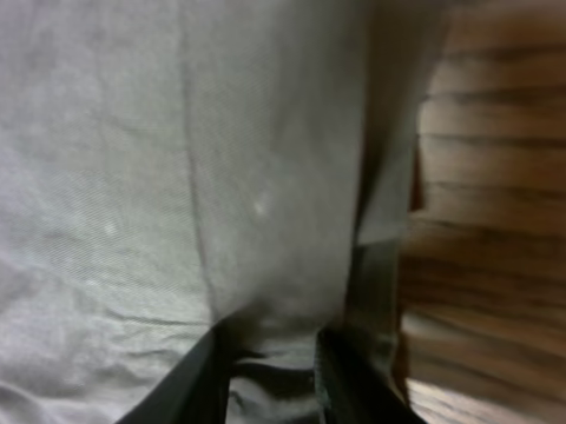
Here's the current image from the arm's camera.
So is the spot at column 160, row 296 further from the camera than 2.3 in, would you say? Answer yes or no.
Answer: yes
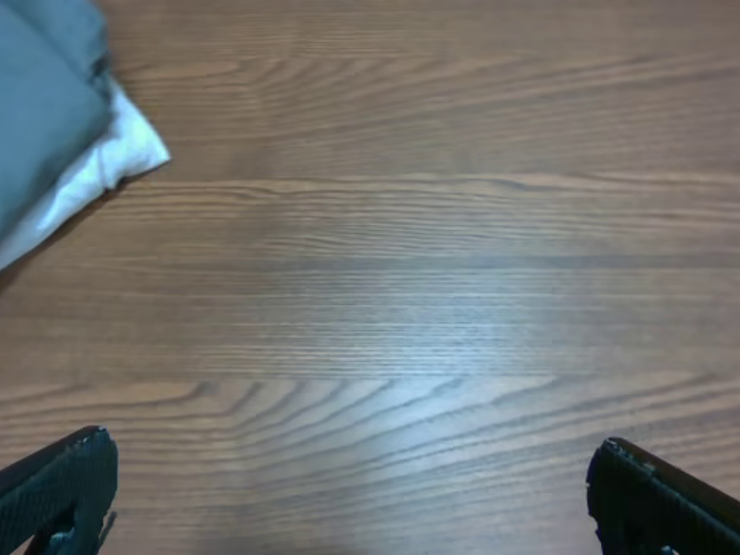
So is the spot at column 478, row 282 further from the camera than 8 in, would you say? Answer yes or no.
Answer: yes
